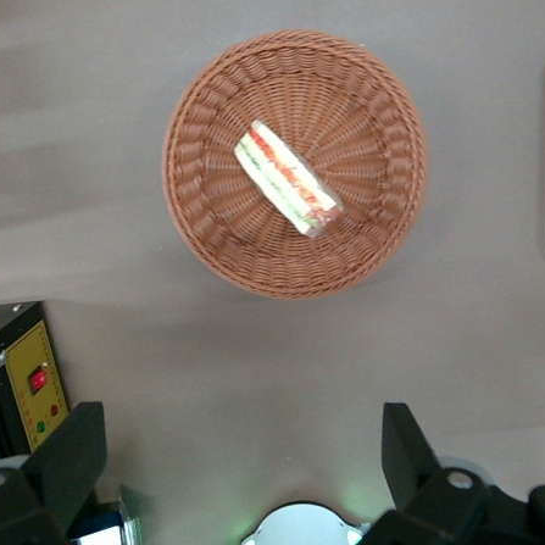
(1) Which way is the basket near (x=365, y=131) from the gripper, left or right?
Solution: right
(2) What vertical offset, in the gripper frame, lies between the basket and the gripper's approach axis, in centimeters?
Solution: up by 13.4
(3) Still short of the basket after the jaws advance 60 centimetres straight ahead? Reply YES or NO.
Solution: NO
